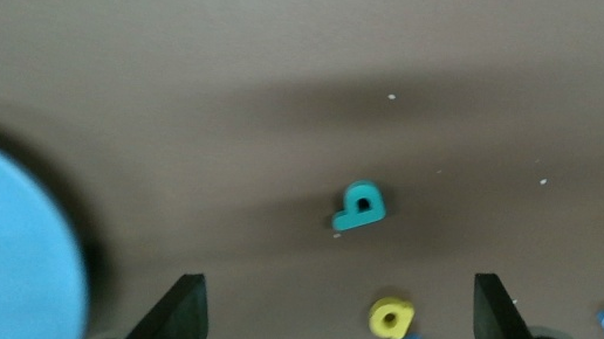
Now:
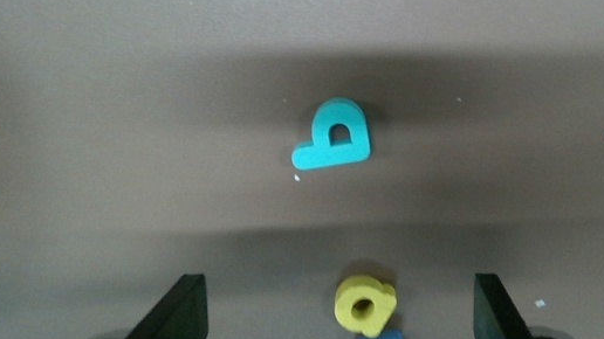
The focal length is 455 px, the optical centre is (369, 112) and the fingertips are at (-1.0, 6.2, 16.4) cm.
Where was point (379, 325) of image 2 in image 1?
[403, 331]
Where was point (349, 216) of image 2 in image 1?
[375, 257]
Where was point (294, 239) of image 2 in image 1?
[337, 277]
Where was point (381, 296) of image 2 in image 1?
[403, 310]
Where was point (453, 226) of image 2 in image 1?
[448, 255]
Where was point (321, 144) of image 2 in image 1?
[351, 212]
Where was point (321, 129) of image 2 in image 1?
[350, 202]
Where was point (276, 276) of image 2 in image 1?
[327, 305]
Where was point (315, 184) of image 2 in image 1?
[349, 239]
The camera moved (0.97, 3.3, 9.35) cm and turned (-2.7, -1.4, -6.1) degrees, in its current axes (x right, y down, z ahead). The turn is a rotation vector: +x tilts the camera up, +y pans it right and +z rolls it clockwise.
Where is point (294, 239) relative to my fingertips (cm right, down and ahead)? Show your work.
Match in image 1: (337, 277)
Lens distortion: small
Without the rotation = (337, 277) rotated by (2.7, 1.4, 6.1) degrees = (333, 249)
Shift in x = 333 - 294 = 39 px
Pixels from centre = 333 - 369 = -36 px
Depth = (focal length * move right - pixels from centre * move ahead) / shift = (455 * 0.97 - (-36) * 9.35) / 39 = (441.35 - (-336.6)) / 39 = 777.95 / 39 = 19.9 cm
Right of the camera = (x - centre x) * depth / focal length = (294 - 369) * 19.9 / 455 = -3.3 cm
Down from the camera = (y - centre y) * depth / focal length = (239 - 112) * 19.9 / 455 = 5.6 cm
Offset = (right, down, depth) - fingertips = (-3.3, 5.6, 19.9) - (-1.0, 6.2, 16.4) = (-2.3, -0.6, 3.5) cm
Between the fingers? no
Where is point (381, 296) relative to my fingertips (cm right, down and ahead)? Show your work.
Match in image 1: (403, 310)
Lens distortion: small, but there's too little parallax to triangulate reliably
Depth by eye ~ 20.1 cm
Right of the camera = (x - centre x) * depth / focal length = (381 - 369) * 20.1 / 455 = 0.5 cm
Down from the camera = (y - centre y) * depth / focal length = (296 - 112) * 20.1 / 455 = 8.1 cm
Offset = (right, down, depth) - fingertips = (0.5, 8.1, 20.1) - (-1.0, 6.2, 16.4) = (1.5, 1.9, 3.7) cm
Between the fingers? no
